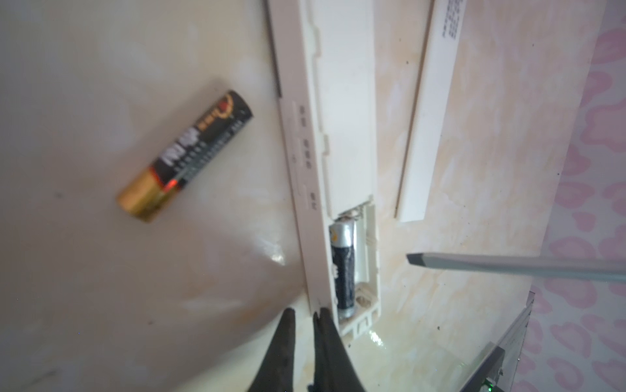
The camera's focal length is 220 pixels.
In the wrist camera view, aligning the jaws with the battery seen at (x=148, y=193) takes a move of 4.1 centimetres left and 6.2 centimetres up.
